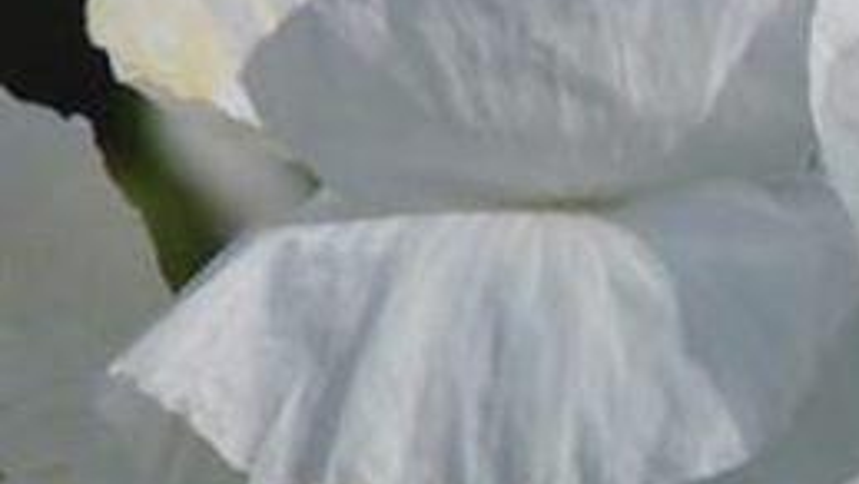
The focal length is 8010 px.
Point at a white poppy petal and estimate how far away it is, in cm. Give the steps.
Position in the image: (509, 349)
Edges: (117, 376), (847, 316)
Apparent size = √((847 - 117)² + (376 - 316)²) = 732 px
Real size ≈ 5.9 cm
Distance = focal length × real size / apparent size = 8010 × 5.9 / 732 = 64.6 cm
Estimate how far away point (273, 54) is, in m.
0.667
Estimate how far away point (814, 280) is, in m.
0.652
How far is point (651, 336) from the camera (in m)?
0.648
